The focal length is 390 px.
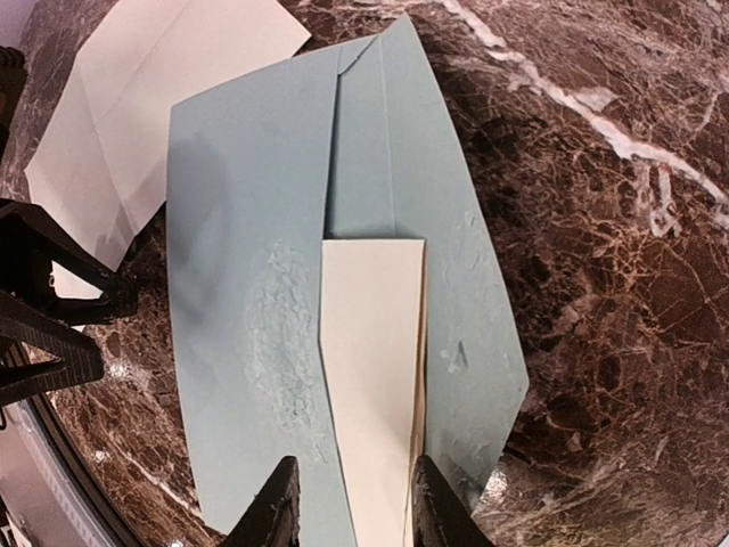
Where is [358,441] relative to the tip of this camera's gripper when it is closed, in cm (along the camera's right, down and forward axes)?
(0.1, 0.7, 3.6)

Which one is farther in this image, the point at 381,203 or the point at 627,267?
the point at 381,203

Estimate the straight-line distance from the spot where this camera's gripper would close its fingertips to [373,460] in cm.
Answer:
3.7

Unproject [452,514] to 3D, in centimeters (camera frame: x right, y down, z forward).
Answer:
(1.9, 4.7, 6.5)

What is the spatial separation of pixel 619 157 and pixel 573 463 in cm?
9.6

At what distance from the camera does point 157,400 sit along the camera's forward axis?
0.593 feet

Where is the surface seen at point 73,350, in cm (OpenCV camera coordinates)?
(-10.2, 2.8, 11.5)

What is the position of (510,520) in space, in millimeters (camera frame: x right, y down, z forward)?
(54, 85, 110)

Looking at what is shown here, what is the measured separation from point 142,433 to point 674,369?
24.9 cm

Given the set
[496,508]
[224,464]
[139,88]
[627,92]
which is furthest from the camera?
[139,88]

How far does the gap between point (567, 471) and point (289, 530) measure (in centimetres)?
8.8

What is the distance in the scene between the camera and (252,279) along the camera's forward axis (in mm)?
148

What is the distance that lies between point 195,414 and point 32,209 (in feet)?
0.43

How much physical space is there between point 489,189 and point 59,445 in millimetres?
375

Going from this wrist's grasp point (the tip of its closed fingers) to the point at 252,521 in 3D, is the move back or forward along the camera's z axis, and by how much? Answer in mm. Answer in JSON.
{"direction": "back", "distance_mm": 30}

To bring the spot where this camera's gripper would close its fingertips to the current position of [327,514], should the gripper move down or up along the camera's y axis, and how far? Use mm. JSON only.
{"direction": "down", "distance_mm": 45}

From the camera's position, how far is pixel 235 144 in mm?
152

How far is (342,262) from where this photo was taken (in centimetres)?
13.1

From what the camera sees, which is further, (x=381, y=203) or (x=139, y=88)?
(x=139, y=88)

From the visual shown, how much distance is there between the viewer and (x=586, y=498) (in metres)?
0.10

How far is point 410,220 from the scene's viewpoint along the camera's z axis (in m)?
0.12

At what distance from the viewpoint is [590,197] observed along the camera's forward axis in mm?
99

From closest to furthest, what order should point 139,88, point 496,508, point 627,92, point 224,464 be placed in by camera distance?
point 627,92 < point 496,508 < point 224,464 < point 139,88

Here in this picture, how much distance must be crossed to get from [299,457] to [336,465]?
0.055ft

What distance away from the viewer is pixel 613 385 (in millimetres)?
97

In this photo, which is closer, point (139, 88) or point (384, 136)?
point (384, 136)

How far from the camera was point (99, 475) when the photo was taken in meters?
0.22
